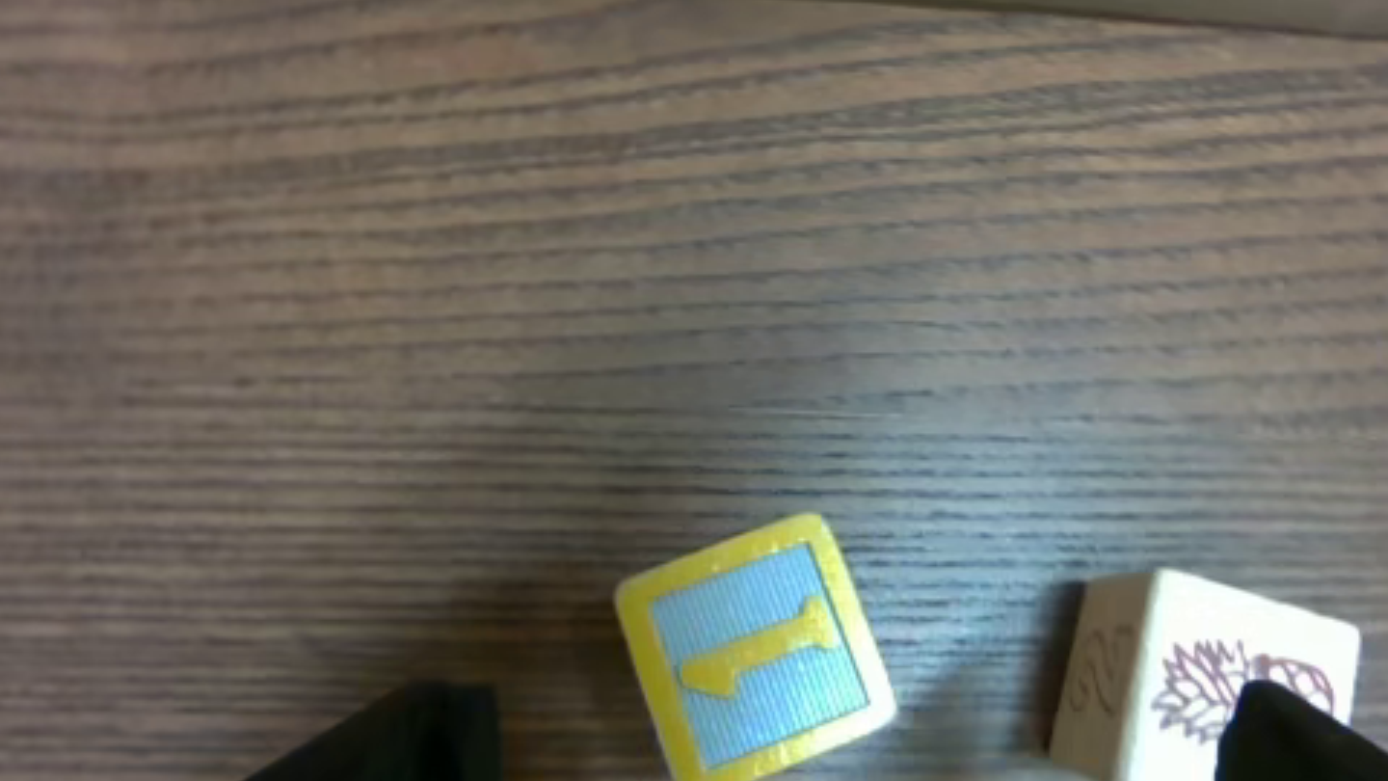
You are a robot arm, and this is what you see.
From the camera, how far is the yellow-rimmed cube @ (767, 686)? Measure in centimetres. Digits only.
12.2

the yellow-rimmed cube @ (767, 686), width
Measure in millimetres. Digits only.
30

